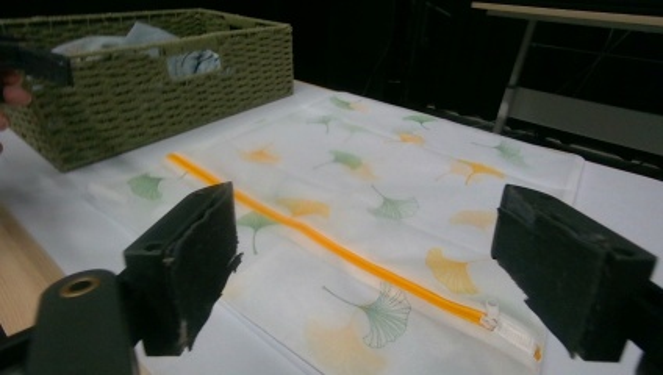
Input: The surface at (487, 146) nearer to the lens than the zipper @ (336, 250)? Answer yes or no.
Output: no
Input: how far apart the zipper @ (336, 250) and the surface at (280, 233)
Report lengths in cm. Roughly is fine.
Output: about 5 cm
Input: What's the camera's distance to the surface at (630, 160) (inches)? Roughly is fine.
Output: about 56 in
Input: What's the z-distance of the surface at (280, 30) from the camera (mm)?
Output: about 552 mm
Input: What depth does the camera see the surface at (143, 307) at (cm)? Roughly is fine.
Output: about 6 cm
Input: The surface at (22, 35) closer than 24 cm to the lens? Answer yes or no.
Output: no
